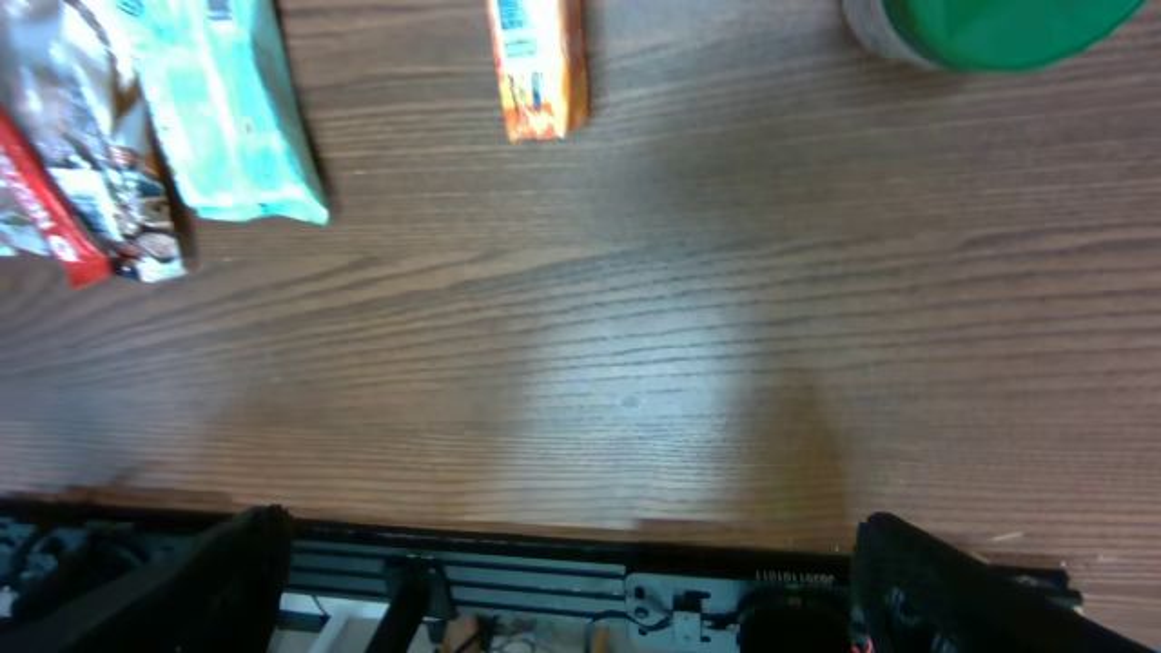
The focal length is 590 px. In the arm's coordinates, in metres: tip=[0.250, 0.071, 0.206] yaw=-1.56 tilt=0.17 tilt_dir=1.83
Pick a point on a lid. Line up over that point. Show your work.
Lid: at (976, 35)
Going straight down, the gripper lands at: (653, 198)
Gap right in the image ~ 0.089 m
Gap up in the image ~ 0.073 m
Image right, in the arm's axes = (cos(yaw), sin(yaw)) = (cos(-1.56), sin(-1.56)) = (0.011, -1.000)
Image up, in the arm's axes = (-sin(yaw), cos(yaw)) = (1.000, 0.011)
Move = gap right * image right + gap up * image up = 0.089 * (0.011, -1.000) + 0.073 * (1.000, 0.011) = (0.074, -0.088) m
New position = tip + move = (0.250, 0.071) + (0.074, -0.088) = (0.324, -0.017) m
Length of the move = sqrt(0.074**2 + (-0.088)**2) = 0.115 m
Lined up before moving (within 0.02 m)? 0.115 >= 0.02, so no
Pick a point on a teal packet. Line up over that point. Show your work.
Teal packet: at (207, 42)
Going straight down, the gripper lands at: (653, 198)
Gap right in the image ~ -0.207 m
Gap up in the image ~ 0.068 m
Image right, in the arm's axes = (cos(yaw), sin(yaw)) = (cos(-1.56), sin(-1.56)) = (0.011, -1.000)
Image up, in the arm's axes = (-sin(yaw), cos(yaw)) = (1.000, 0.011)
Move = gap right * image right + gap up * image up = -0.207 * (0.011, -1.000) + 0.068 * (1.000, 0.011) = (0.066, 0.208) m
New position = tip + move = (0.250, 0.071) + (0.066, 0.208) = (0.316, 0.279) m
Length of the move = sqrt(0.066**2 + 0.208**2) = 0.218 m
Lined up before moving (within 0.02 m)? 0.218 >= 0.02, so no
